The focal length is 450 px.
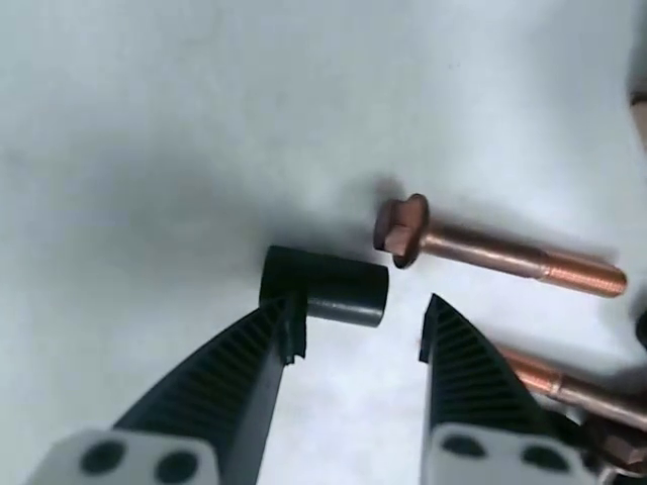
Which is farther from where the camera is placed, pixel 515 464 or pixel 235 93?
pixel 235 93

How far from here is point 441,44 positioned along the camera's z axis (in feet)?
0.374

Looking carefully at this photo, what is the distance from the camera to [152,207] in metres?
0.129

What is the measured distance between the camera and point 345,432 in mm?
155

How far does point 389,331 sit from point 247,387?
0.060 metres

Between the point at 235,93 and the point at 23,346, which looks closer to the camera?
the point at 235,93

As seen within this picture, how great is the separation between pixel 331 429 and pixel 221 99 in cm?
11.0

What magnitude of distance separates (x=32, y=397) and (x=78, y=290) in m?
0.044

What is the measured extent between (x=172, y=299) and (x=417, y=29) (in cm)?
10.2

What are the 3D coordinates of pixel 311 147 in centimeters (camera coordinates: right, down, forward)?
(-0.6, -2.6, 12.3)

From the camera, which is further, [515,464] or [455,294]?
[455,294]

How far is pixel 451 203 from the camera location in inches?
4.99

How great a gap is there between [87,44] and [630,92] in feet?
0.458

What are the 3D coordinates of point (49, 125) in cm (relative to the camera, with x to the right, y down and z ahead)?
(-7.6, -3.1, 12.2)

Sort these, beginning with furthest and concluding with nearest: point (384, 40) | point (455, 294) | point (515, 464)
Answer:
point (455, 294), point (384, 40), point (515, 464)

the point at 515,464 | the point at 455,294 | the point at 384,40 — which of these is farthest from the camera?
the point at 455,294

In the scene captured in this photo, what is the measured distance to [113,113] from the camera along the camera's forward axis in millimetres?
121

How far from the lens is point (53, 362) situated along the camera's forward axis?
0.477 feet

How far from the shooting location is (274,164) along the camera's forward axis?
0.125 metres

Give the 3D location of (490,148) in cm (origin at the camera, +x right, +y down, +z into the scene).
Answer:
(4.2, -2.5, 12.2)

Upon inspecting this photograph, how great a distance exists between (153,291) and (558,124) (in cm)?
12.4

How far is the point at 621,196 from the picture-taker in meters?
0.127

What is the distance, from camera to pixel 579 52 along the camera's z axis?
11.5 centimetres
